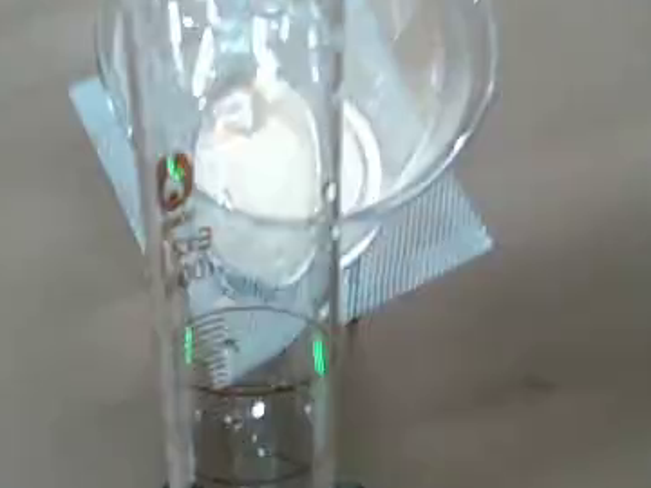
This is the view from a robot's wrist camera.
Comparing how far the graduated cylinder @ (x=246, y=302) and pixel (x=608, y=344) are from the camera, the farther is pixel (x=608, y=344).
Pixel (x=400, y=170) is more remote from the camera than pixel (x=324, y=4) by 0.190 m.
Relative to the camera, pixel (x=577, y=295) sits at a depth of 0.424 m.
Between pixel (x=311, y=9) and pixel (x=73, y=302), the greater distance from the camera belongs to pixel (x=73, y=302).
